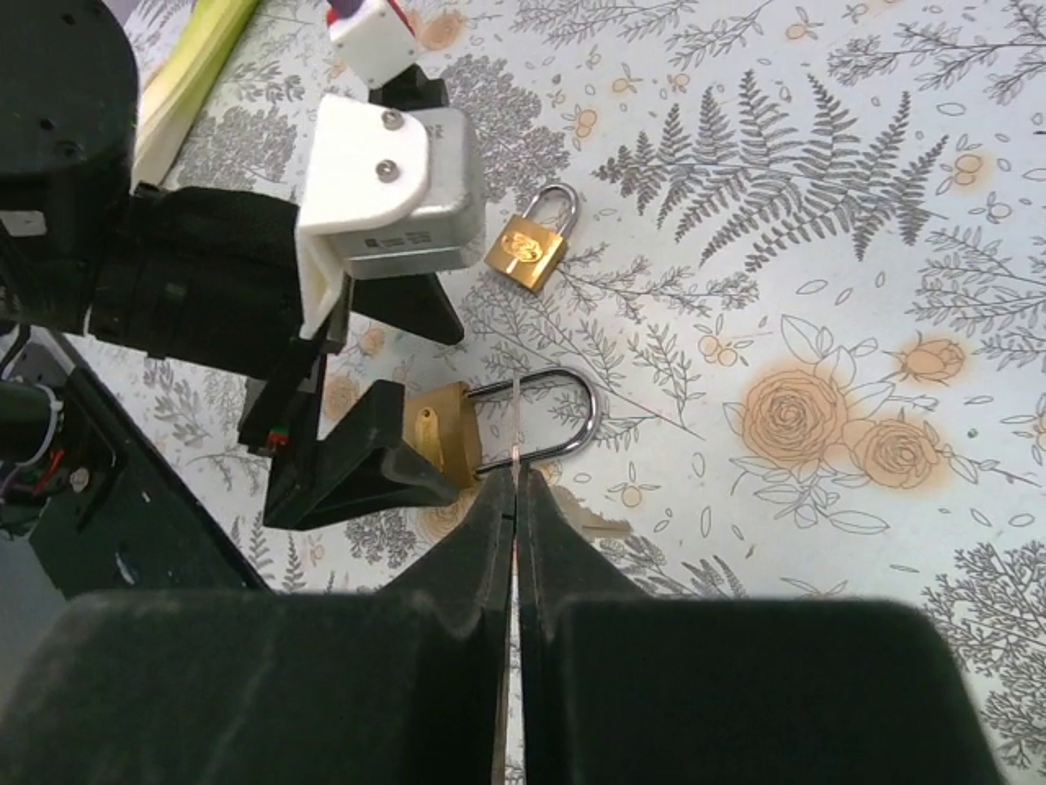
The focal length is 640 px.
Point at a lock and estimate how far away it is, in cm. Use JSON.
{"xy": [442, 426], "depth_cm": 32.8}
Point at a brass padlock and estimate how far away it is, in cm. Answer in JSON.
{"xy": [528, 249], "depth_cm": 33.2}
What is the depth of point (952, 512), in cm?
23.5
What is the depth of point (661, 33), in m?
0.339
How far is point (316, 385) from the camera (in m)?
0.239
